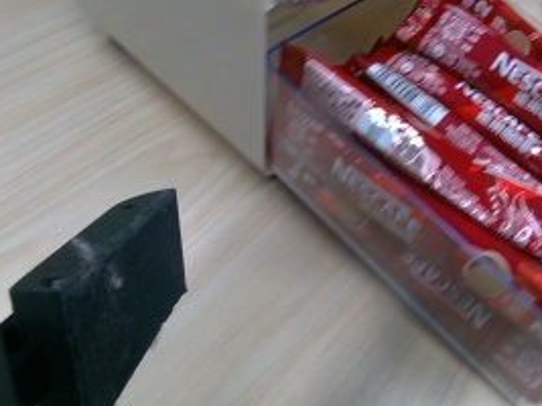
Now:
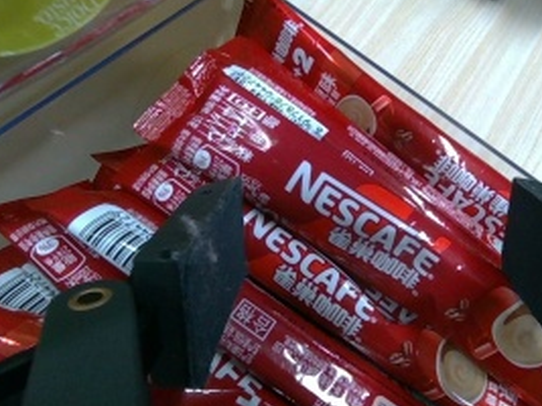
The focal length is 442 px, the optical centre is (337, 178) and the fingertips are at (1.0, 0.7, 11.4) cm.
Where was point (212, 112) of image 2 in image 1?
[444, 24]
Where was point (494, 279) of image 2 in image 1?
out of view
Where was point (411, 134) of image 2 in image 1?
out of view
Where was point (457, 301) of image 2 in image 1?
out of view
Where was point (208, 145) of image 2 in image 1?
[443, 42]
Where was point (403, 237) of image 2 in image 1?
out of view
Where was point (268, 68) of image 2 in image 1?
[464, 9]
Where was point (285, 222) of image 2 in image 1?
[484, 89]
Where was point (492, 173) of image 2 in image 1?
out of view
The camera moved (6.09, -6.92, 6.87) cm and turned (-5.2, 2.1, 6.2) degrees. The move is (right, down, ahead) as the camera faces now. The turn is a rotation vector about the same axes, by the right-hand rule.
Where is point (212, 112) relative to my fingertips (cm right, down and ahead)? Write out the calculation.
In image 1: (444, 24)
Lens distortion: small
With the camera's turn undone = (444, 24) rotated by (5.2, -2.1, -6.2) degrees = (411, -31)
Shift in x = 411 − 212 = 199 px
Pixels from centre = 411 − 337 = 74 px
Depth = (focal length × move right − pixels from centre × move ahead) / shift = (442 × 6.09 − 74 × 6.87) / 199 = (2691.78 − 508.38) / 199 = 2183.4 / 199 = 11.0 cm
Right of the camera = (x − centre x) × depth / focal length = (212 − 337) × 11.0 / 442 = -3.1 cm
Down from the camera = (y − centre y) × depth / focal length = (112 − 178) × 11.0 / 442 = -1.6 cm
Offset = (right, down, depth) − fingertips = (-3.1, -1.6, 11.0) − (1.0, 0.7, 11.4) = (-4.1, -2.3, -0.4) cm
If I closed now, would that point be between the fingertips? no
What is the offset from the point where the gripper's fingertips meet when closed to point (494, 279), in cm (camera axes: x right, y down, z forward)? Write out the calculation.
In image 1: out of view, so can't triangulate
Depth by eye ≈ 9.9 cm
Right of the camera = (x − centre x) × depth / focal length = (494 − 337) × 9.9 / 442 = 3.5 cm
Down from the camera = (y − centre y) × depth / focal length = (279 − 178) × 9.9 / 442 = 2.3 cm
Offset = (right, down, depth) − fingertips = (3.5, 2.3, 9.9) − (1.0, 0.7, 11.4) = (2.5, 1.6, -1.5) cm
If I closed now, would that point be between the fingertips? maybe
